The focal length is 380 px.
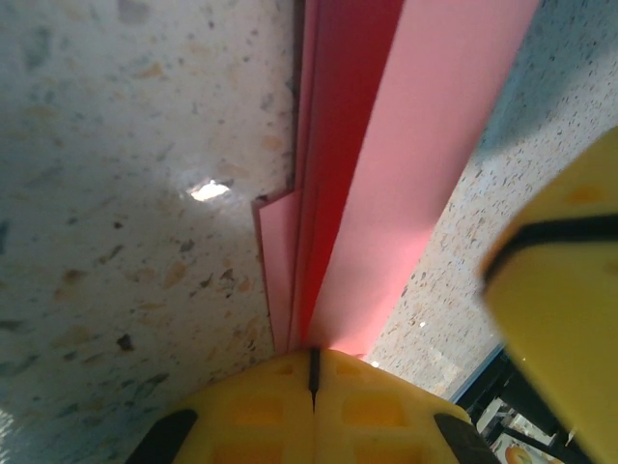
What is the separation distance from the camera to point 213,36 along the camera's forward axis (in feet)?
0.138

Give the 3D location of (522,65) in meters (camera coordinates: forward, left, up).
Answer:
(0.098, -0.057, 0.044)

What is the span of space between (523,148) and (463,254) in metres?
0.043

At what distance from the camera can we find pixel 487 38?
0.049m

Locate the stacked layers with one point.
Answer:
[377,145]

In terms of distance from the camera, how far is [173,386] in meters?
0.066

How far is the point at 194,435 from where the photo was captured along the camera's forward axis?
0.056m

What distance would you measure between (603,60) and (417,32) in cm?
14.9

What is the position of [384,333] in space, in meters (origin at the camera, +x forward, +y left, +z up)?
(0.125, -0.025, -0.034)

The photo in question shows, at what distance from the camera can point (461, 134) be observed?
60 mm

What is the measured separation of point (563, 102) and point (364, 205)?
12.2cm

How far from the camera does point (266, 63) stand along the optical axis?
0.158 ft

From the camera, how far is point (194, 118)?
0.045 metres

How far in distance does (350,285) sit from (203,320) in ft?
0.092

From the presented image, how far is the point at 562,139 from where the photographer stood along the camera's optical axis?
0.157 m

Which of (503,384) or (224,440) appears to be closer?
(224,440)

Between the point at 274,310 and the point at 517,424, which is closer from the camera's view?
the point at 274,310

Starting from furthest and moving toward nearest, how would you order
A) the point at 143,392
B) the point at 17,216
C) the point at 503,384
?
the point at 503,384 → the point at 143,392 → the point at 17,216
